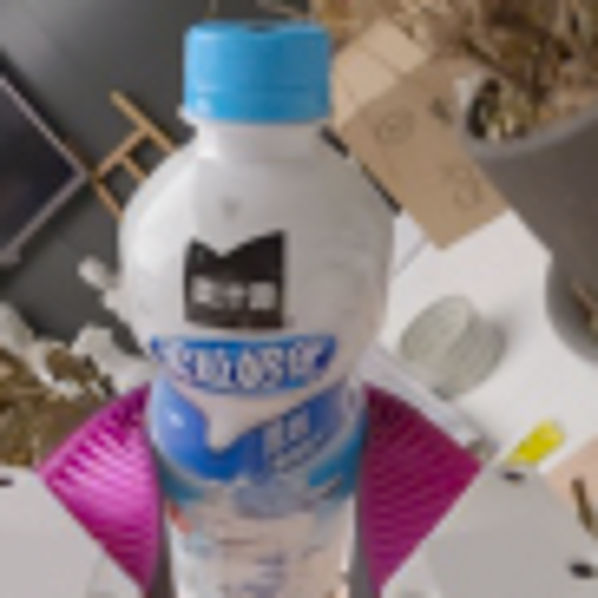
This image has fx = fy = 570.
Input: I'm trying to tell which is farther from the camera, pixel (x=476, y=351) or pixel (x=16, y=239). Tell me briefly.
Output: Pixel (x=16, y=239) is more distant.
Input: By what amount is pixel (x=3, y=331) deeper than pixel (x=36, y=29) (metres)? Roughly is fine. Tell me briefly.
Output: 0.4 m more distance.
Input: How far from the camera would you say pixel (x=75, y=239) is (metres)? Roughly is fine. Tell me briefly.
Output: Pixel (x=75, y=239) sits about 2.5 m away.
Input: Does the gap between the lens and pixel (x=42, y=167) exceed 1 m? Yes or no?
Output: yes
Input: How far apart are pixel (x=476, y=351) and pixel (x=42, y=167) in real space, point to point (metres)? Roughly is fine. Tell me briefly.
Output: Estimated: 2.2 m.
Input: What distance is pixel (x=3, y=430) from the camera at (metres)? Roughly is fine. Tell me briefly.
Output: Looks like 0.7 m.
Input: What's the length of the vector from pixel (x=36, y=29) to pixel (x=3, y=331) (metres)? Roughly is fine. Tell me briefly.
Output: That's roughly 1.4 m.
